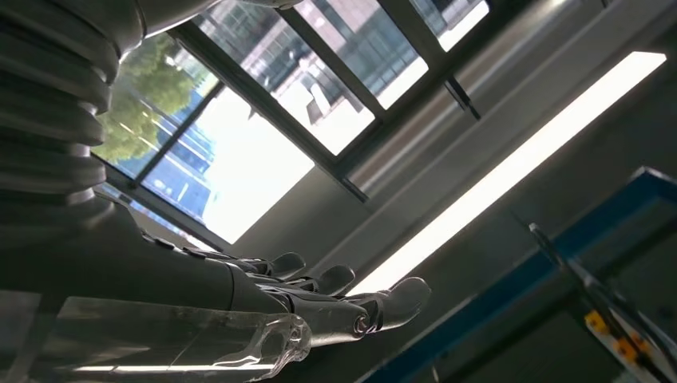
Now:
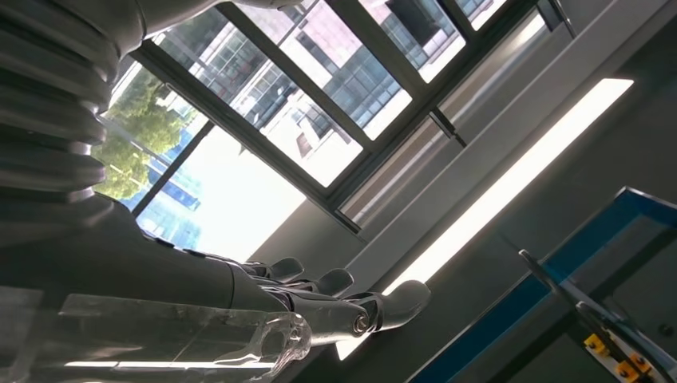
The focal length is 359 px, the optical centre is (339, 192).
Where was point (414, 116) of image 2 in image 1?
[429, 85]
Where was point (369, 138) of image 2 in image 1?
[382, 107]
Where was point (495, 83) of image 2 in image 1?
[516, 54]
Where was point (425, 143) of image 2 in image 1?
[438, 114]
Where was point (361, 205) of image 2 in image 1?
[369, 174]
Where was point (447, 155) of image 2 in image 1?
[460, 127]
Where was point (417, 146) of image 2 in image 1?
[430, 117]
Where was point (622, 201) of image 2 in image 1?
[639, 183]
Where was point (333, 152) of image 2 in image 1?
[343, 120]
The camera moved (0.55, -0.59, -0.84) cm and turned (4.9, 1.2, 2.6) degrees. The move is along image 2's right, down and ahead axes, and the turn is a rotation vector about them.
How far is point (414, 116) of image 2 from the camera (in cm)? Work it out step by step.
Match in image 1: (429, 85)
Lens distortion: small
Corrected for the turn = (429, 85) rotated by (-4.9, -1.2, -2.6) degrees = (415, 114)
Disparity in y = 114 - 116 = -2 px, too small to triangulate
Depth by eye ≈ 210.4 cm
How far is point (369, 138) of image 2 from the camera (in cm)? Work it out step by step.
Match in image 1: (382, 107)
Lens distortion: small
Corrected for the turn = (382, 107) rotated by (-4.9, -1.2, -2.6) degrees = (371, 137)
Disparity in x = 371 - 369 = 2 px, too small to triangulate
Depth by eye ≈ 214.4 cm
